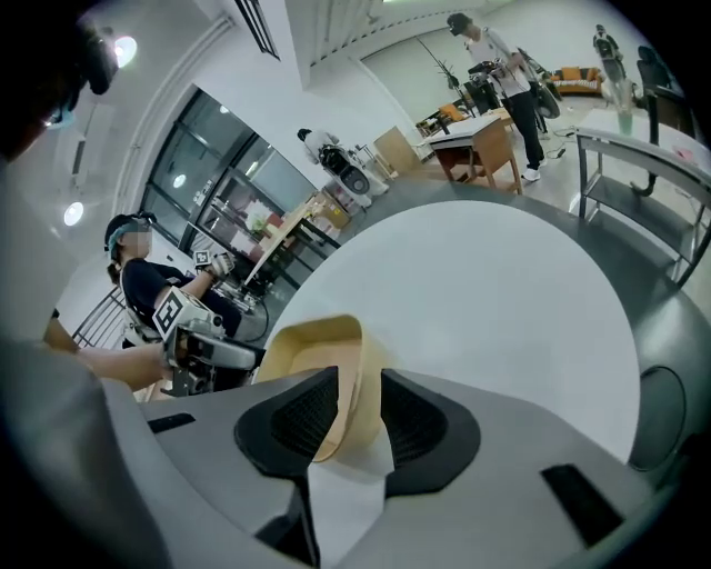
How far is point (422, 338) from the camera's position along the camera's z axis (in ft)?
0.51

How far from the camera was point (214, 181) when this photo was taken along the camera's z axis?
8.749 feet

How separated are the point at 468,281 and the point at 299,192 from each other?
3.98m

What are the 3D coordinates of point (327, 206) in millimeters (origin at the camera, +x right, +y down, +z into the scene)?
(-505, -1421, 2689)

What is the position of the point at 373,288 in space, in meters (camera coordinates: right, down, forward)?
(0.024, -0.001, 0.233)

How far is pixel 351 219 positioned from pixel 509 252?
3014 millimetres

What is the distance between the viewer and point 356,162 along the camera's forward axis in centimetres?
217.4

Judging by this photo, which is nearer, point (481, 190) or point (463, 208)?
point (463, 208)

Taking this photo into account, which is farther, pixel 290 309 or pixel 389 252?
pixel 290 309

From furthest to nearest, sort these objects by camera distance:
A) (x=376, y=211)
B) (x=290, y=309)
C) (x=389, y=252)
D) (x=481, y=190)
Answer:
1. (x=376, y=211)
2. (x=481, y=190)
3. (x=290, y=309)
4. (x=389, y=252)

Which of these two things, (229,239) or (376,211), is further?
(229,239)

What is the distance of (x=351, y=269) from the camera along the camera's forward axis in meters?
0.30

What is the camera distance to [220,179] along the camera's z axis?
8.828 feet

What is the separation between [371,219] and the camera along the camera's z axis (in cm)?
226.8

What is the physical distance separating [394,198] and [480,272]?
7.888 ft

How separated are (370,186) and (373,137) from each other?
4.350 ft

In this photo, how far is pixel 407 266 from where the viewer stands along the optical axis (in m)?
0.21

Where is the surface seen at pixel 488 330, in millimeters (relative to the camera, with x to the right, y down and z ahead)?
(110, 35, 118)

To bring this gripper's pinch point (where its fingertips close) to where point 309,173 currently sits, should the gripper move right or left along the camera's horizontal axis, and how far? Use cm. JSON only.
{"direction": "left", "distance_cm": 93.3}

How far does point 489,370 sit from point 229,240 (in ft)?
15.93

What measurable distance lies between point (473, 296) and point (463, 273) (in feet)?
0.09

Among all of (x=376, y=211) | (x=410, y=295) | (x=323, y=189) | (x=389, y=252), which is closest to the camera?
(x=410, y=295)

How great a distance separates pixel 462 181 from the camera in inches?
58.76

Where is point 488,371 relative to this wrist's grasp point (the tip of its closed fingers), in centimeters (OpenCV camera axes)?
(10.9, 1.1, -0.3)

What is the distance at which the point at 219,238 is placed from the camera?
3411 mm

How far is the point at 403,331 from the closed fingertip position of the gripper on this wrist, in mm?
87

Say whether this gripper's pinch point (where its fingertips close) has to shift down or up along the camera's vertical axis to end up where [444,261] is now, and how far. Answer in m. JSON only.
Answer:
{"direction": "up", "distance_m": 0.084}
